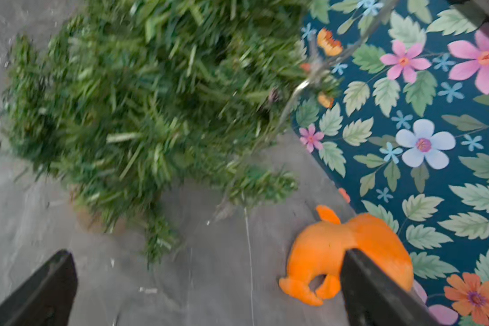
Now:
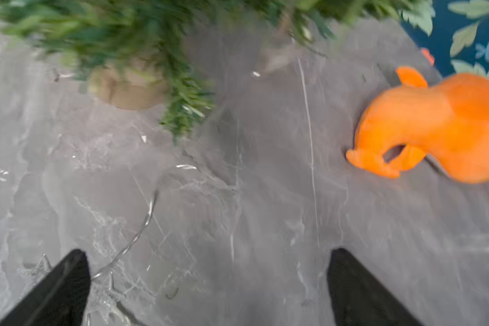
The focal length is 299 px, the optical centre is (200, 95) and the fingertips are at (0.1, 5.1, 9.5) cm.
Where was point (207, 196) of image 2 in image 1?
[162, 320]
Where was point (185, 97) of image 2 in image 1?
[159, 233]
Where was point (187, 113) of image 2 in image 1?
[159, 245]
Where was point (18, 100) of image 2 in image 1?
[13, 224]
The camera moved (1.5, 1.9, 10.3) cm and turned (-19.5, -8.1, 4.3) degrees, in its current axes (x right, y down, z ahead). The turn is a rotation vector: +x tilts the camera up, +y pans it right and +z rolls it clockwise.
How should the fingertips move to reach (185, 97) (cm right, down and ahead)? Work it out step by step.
In image 1: (159, 233)
Lens distortion: small, but non-square pixels can throw off triangulation
Estimated depth ≈ 16.6 cm
Right of the camera = (x − centre x) × depth ÷ focal length = (185 − 200) × 16.6 ÷ 299 = -0.8 cm
Down from the camera = (y − centre y) × depth ÷ focal length = (97 − 95) × 16.6 ÷ 299 = 0.1 cm
From the fingertips = (right, down, depth) − fingertips = (-0.8, 0.1, 16.6) − (0.1, 5.1, 9.5) = (-0.9, -5.0, 7.1) cm
Between the fingers? no
